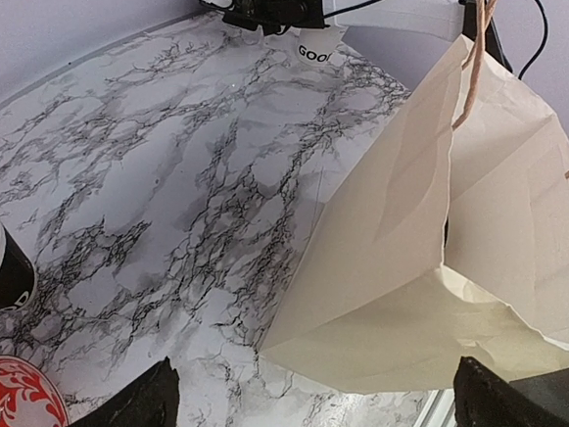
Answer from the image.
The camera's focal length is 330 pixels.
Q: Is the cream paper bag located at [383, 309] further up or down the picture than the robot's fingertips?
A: up
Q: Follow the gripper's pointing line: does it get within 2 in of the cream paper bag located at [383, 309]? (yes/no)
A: yes
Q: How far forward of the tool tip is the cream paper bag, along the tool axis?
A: 1.3 in
